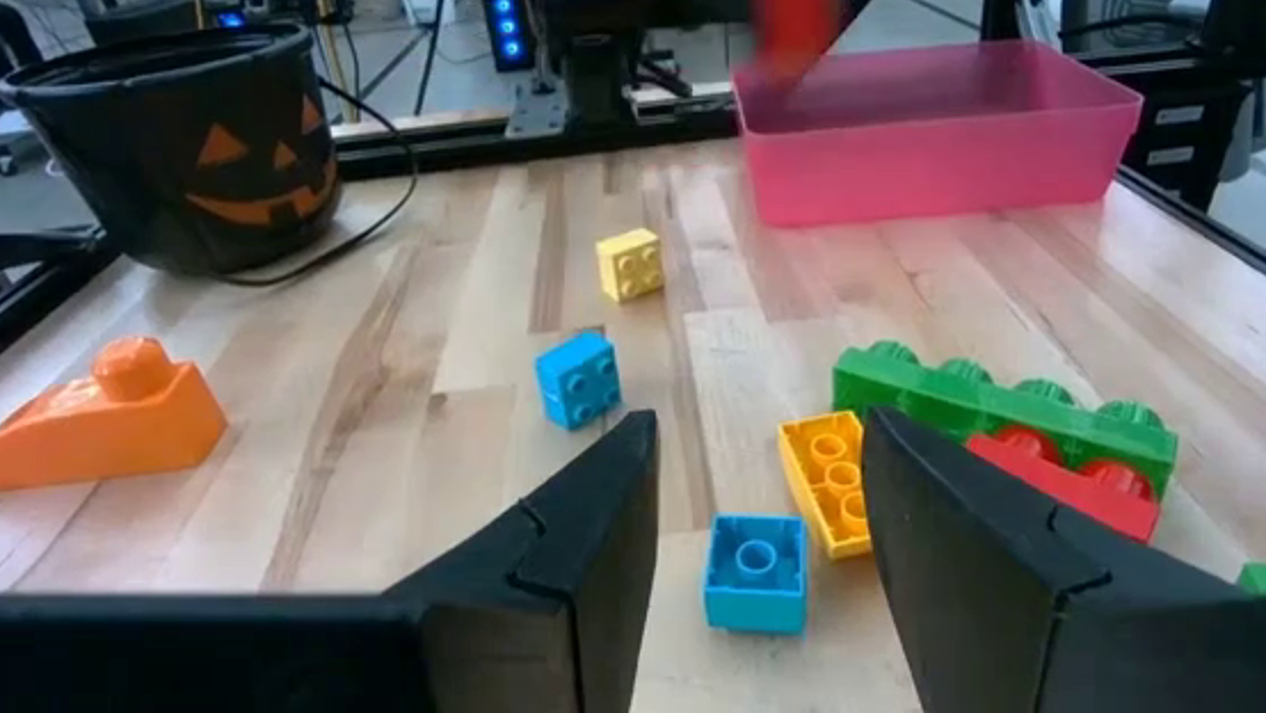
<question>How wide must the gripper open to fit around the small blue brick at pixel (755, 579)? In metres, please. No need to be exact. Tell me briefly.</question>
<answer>0.03 meters wide.</answer>
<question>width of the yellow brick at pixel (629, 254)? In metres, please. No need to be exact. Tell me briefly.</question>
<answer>Roughly 0.04 meters.</answer>
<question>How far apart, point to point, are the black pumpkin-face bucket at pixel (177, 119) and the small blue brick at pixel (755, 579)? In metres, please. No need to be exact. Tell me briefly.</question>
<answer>About 0.42 meters apart.</answer>
